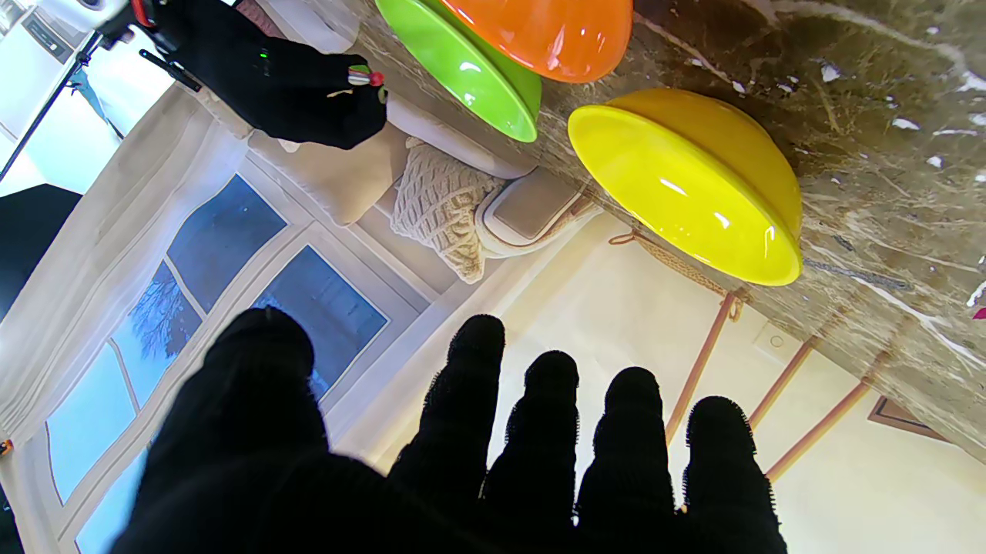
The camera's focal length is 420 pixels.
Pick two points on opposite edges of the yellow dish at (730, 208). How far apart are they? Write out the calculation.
Actual size ≈ 10.5 cm
Edge pixels: (603, 105), (797, 241)
Size in pixels = √((797 − 603)² + (241 − 105)²) = 237 px
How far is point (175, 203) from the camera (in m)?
0.801
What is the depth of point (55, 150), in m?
1.925
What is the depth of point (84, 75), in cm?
179.9
